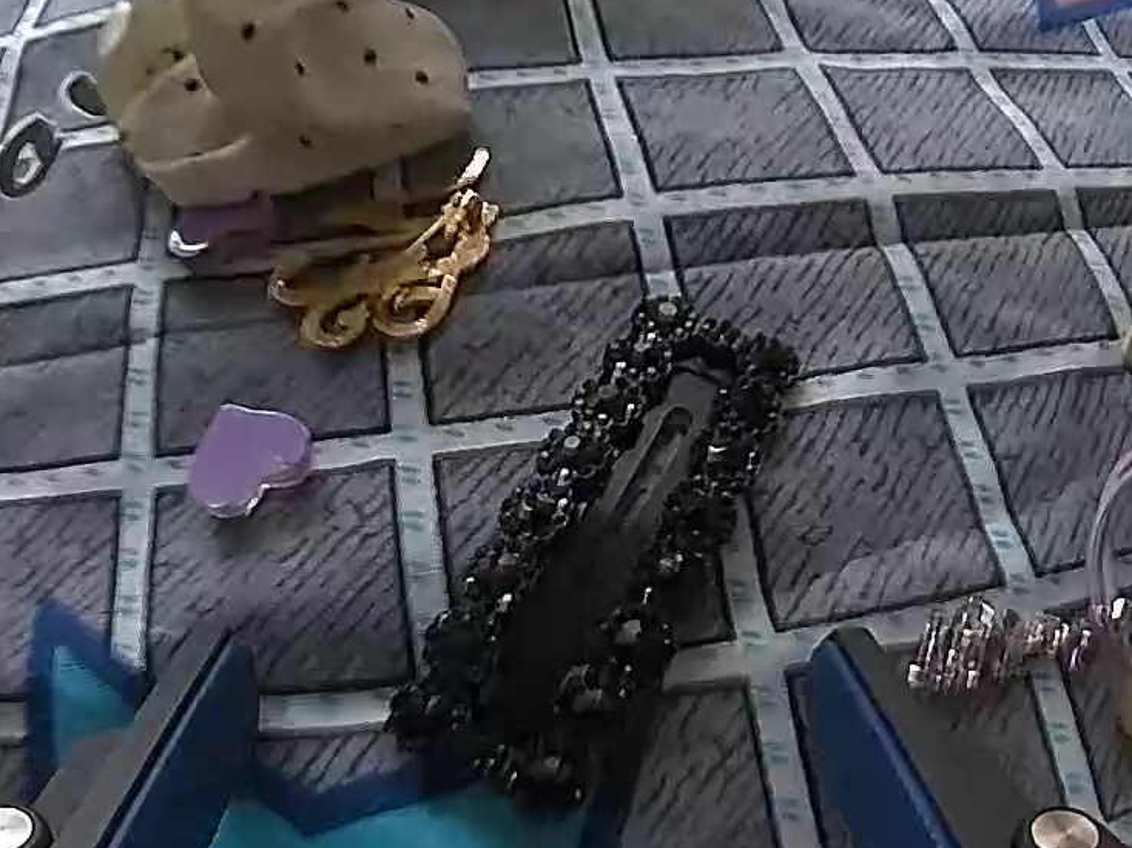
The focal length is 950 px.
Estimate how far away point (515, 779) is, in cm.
11.2
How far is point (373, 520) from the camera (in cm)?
13.3
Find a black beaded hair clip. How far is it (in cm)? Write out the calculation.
Location: (546, 657)
Edge pixels: (501, 503), (673, 585)
Size in pixels = √((673 - 501)² + (585 - 503)²) = 191 px
True size ≈ 2.6 cm
Distance from the camera = focal length × true size / size in pixels = 950 × 2.6 / 191 = 12.9 cm
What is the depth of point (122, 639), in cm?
12.3
